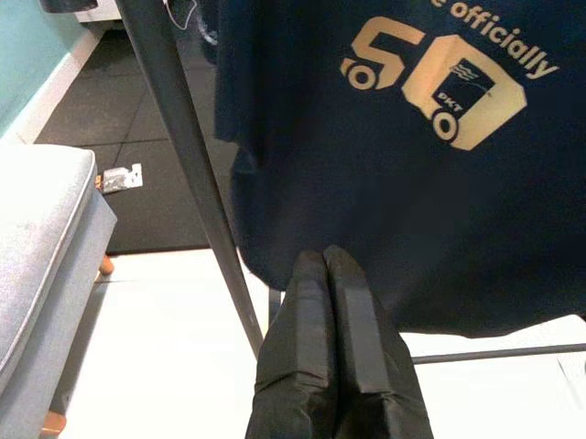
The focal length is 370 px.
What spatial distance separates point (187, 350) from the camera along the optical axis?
81.9 cm

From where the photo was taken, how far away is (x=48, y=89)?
1370 mm

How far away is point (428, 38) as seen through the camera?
0.821 feet

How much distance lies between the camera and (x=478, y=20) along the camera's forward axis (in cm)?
23.0

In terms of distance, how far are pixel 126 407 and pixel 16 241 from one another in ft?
1.303

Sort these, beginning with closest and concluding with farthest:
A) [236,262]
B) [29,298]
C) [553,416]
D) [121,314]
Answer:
1. [236,262]
2. [29,298]
3. [553,416]
4. [121,314]

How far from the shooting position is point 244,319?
0.391 m

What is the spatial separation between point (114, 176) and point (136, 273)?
38.1cm

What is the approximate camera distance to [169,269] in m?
0.956

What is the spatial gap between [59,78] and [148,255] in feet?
3.076

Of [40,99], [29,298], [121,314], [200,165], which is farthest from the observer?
[40,99]

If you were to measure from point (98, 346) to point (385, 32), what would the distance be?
0.874 meters

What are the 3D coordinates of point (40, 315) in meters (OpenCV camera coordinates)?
(-0.402, 0.150, 0.588)

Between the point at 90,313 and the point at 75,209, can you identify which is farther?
the point at 90,313

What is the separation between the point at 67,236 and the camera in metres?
0.638

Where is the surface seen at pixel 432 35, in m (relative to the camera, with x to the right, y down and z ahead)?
(0.091, -0.124, 0.248)

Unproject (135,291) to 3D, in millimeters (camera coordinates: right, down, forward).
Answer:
(-395, 174, 921)

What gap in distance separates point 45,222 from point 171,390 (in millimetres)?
411

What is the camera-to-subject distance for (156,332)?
0.850 metres

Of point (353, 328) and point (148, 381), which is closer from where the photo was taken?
point (353, 328)

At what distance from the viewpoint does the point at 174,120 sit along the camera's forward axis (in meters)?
0.183

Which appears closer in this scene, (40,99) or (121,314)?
(121,314)

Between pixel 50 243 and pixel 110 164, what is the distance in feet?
2.202
